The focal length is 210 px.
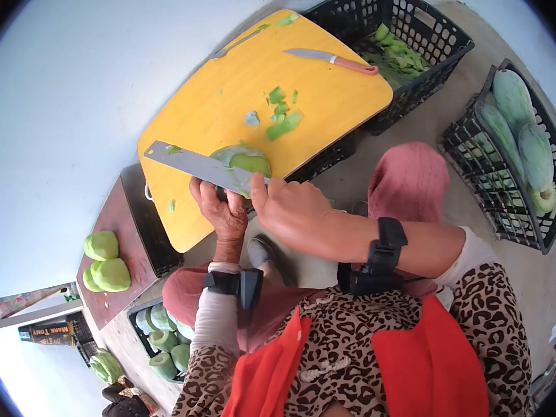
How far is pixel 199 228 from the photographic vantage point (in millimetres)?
450

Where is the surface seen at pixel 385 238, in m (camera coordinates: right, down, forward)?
(0.117, 0.032, 0.210)

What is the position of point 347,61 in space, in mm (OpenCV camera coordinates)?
(141, -297, 340)

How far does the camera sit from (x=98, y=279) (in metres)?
0.516

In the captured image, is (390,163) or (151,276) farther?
(151,276)

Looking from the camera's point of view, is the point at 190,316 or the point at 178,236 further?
the point at 178,236

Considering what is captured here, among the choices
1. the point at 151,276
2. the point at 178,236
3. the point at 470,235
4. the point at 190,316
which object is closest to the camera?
the point at 470,235

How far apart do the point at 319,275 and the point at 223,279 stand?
1.436ft

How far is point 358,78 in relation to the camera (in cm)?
33.5

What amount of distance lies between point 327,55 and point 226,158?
302mm

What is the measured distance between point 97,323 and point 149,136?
1.179 metres

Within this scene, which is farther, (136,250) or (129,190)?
(129,190)

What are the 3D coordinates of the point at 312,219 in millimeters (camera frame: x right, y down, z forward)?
(40, 12, 242)

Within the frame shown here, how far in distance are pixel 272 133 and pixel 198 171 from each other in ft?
0.535

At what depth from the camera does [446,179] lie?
267 mm

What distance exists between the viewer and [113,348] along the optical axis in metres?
1.401

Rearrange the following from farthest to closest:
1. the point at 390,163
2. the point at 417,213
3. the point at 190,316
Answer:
the point at 190,316 → the point at 390,163 → the point at 417,213

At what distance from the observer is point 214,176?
1.011 feet

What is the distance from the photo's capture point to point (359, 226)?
22.6 cm

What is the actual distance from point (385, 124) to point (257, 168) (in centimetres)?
47.4

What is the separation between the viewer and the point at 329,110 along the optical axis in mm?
357

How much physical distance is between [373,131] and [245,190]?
0.509 metres

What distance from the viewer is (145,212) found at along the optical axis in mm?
809
